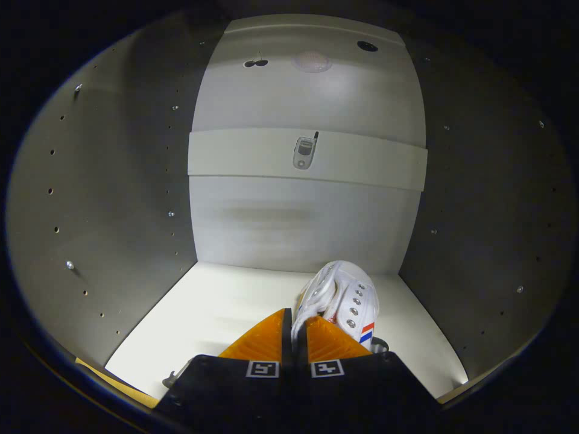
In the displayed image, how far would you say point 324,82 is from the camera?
0.21 meters

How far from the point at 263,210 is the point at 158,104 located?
216 millimetres

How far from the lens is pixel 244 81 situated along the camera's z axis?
214 mm

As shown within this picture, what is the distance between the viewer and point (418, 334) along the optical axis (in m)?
0.15

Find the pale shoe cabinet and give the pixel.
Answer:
(104, 199)

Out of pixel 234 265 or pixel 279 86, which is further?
pixel 234 265

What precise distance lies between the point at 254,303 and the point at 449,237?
0.26 meters

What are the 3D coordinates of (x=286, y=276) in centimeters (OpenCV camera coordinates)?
(-0.4, 10.0, 28.0)

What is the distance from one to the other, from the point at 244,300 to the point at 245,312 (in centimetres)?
2.3

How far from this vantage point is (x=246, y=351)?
0.08 m

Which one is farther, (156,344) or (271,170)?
(271,170)

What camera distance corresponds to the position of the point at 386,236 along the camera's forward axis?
26.6 cm

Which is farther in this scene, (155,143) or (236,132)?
(236,132)

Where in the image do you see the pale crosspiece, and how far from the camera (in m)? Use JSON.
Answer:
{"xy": [242, 154], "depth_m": 0.242}

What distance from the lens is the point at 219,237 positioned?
28.2 cm

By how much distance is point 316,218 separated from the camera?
0.26 meters

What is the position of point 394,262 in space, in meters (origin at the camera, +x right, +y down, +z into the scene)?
(0.170, 0.083, 0.280)

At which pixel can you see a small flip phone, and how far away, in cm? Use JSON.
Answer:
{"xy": [305, 151], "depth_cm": 23.7}

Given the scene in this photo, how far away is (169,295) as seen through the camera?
0.20 m

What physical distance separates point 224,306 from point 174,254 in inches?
4.22
